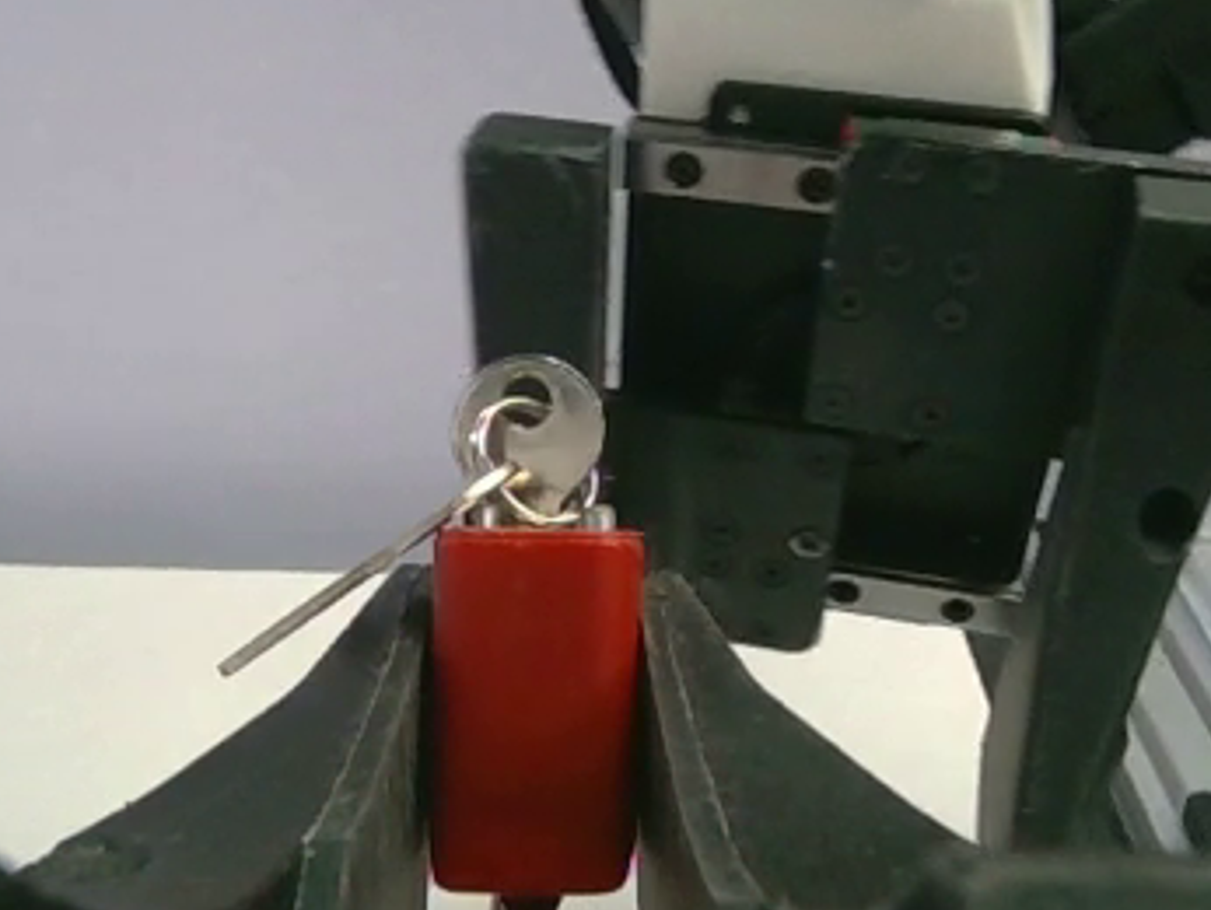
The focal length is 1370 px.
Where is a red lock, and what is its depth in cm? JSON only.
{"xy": [540, 607], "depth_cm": 11.3}
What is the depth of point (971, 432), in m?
0.21
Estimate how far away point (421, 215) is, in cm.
64.7
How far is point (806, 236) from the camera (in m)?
0.21
